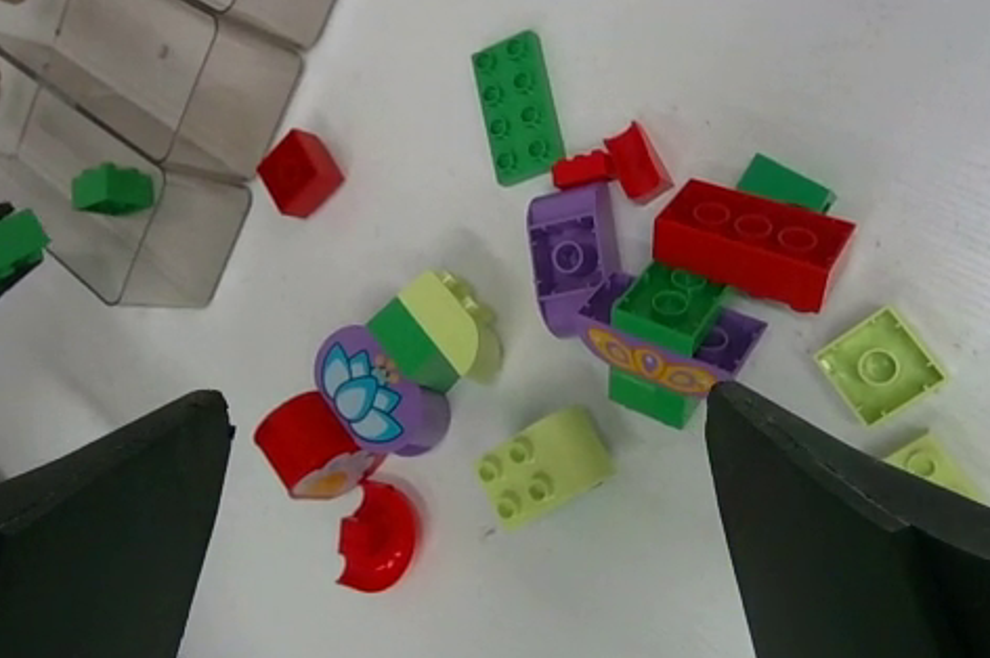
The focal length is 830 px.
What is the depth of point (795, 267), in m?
0.277
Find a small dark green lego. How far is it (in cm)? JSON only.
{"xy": [670, 306], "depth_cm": 29.6}
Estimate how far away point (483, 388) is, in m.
0.378
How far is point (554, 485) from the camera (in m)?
0.318
